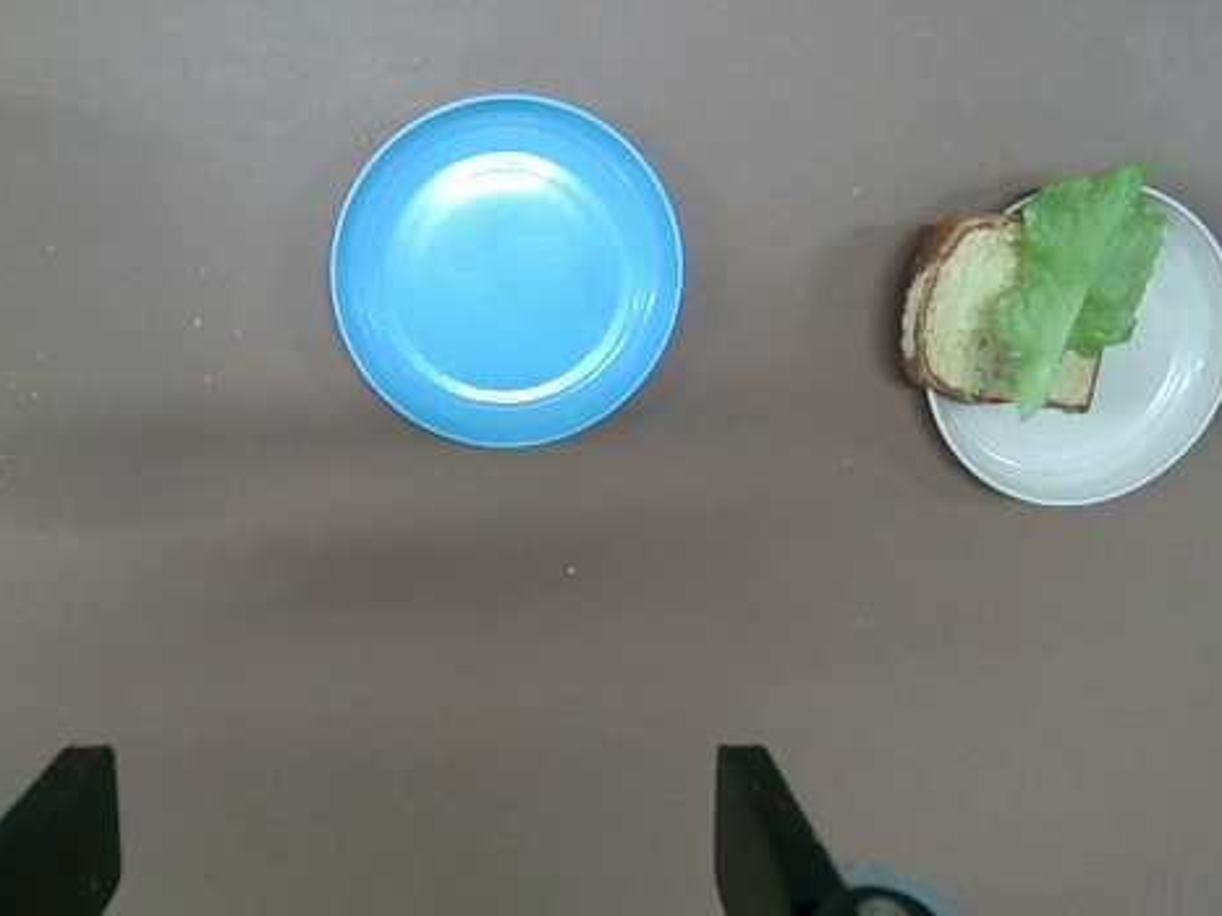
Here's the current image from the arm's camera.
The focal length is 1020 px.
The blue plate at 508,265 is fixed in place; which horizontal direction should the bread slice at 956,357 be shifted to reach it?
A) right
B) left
B)

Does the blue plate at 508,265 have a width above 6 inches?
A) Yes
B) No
A)

